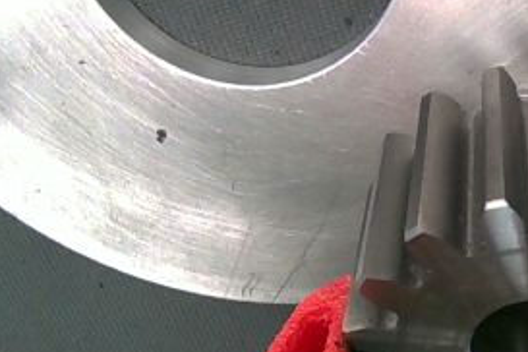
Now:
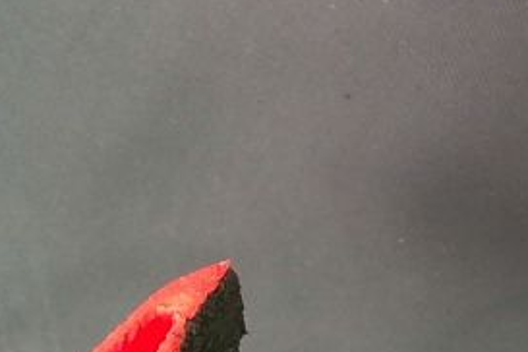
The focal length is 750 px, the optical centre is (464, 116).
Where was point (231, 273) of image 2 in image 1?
on the gripper
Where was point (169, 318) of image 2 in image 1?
on the gripper
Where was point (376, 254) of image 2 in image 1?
out of view
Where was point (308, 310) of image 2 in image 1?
out of view
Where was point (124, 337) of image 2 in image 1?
on the gripper
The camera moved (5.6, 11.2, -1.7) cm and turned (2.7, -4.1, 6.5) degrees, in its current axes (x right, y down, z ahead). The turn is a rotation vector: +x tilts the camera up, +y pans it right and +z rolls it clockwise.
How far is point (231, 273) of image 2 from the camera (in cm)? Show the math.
Same point in image 1: it moves with the camera, so can't triangulate
Estimated depth ≈ 9.0 cm
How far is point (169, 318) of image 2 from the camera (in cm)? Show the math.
Same point in image 1: it moves with the camera, so can't triangulate
Estimated depth ≈ 8.0 cm
